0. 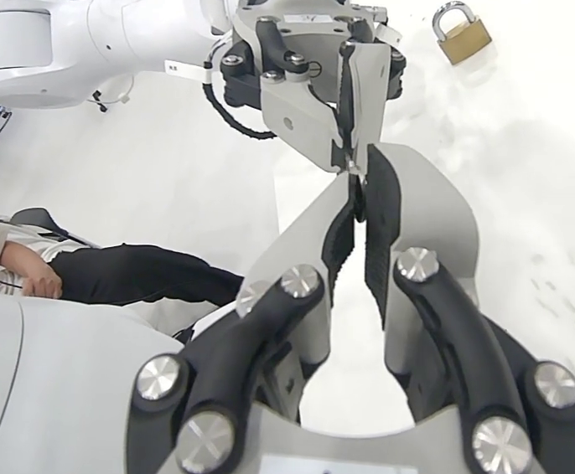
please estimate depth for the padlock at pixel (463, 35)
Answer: 33.4 centimetres
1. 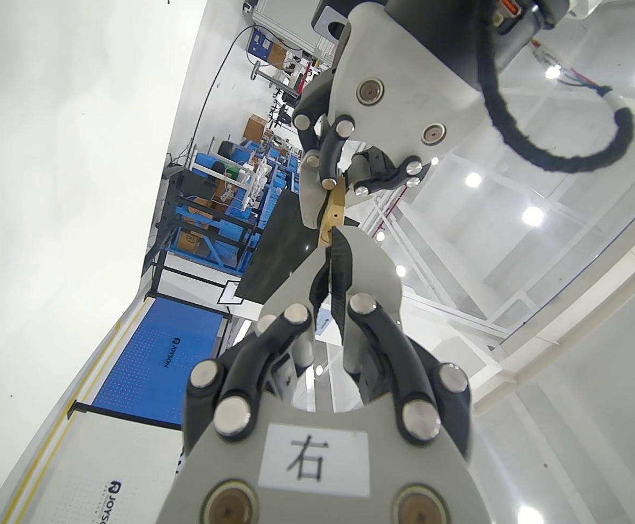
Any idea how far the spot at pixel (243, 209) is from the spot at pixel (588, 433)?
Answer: 497.1 centimetres
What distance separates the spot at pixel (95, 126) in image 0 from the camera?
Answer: 359.5 centimetres
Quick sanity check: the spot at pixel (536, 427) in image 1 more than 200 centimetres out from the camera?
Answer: yes
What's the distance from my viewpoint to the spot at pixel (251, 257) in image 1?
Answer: 242.3 centimetres
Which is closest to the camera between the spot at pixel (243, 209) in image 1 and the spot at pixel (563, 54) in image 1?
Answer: the spot at pixel (243, 209) in image 1
